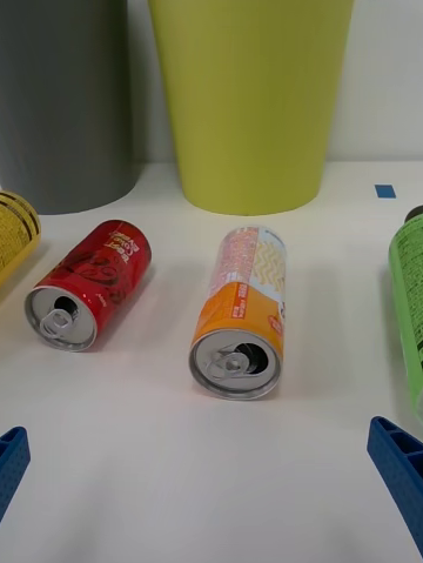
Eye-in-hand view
Input: Between the gray bin at (41,79) and the short red can at (88,280), what's closest to the camera?
a) the short red can b) the gray bin
Output: a) the short red can
Input: Need to know the nearer one: the pink-and-orange can at (242,310) or the light green bin at (250,66).
a) the pink-and-orange can b) the light green bin
Output: a) the pink-and-orange can
Input: Along the viewing direction, how far away is the point at (217,404)?
a) 14.0 cm b) 26.6 cm c) 7.3 cm d) 50.9 cm
Output: b) 26.6 cm
Input: How far does the camera sit from the point at (409,207)?
a) 221.2 cm b) 22.4 cm c) 103.1 cm d) 48.0 cm
Output: d) 48.0 cm
